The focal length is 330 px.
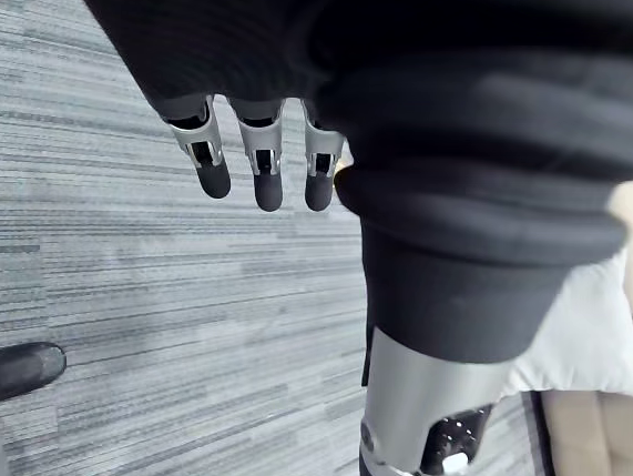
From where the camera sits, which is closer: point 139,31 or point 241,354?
point 139,31

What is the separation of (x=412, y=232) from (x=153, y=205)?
0.627 metres

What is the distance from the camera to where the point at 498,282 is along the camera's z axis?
0.060 meters

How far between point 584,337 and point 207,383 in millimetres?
1046

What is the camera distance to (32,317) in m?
0.511

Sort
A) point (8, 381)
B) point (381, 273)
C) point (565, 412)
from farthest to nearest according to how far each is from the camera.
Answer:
point (565, 412), point (8, 381), point (381, 273)

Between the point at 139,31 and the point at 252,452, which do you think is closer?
the point at 139,31

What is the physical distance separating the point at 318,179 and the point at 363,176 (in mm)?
106

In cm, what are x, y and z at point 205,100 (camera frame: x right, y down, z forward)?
(-4.0, -5.0, 12.6)

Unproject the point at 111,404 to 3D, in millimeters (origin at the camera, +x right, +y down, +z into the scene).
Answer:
(-323, 263, 538)

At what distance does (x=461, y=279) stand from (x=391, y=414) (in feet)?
0.129

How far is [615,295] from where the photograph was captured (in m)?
0.905

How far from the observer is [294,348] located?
2.300 feet

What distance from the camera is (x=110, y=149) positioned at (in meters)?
0.588

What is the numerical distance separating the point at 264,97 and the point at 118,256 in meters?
0.575

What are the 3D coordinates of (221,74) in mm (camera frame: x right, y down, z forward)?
(-23, -40, 85)

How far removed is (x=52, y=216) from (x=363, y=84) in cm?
63.1

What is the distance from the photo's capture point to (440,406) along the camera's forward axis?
0.070m

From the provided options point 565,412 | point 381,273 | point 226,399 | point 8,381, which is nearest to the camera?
point 381,273

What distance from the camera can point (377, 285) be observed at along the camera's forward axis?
0.241ft

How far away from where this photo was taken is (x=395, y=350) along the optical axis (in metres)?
0.073

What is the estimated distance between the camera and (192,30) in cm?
7.1

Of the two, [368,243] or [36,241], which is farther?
[36,241]
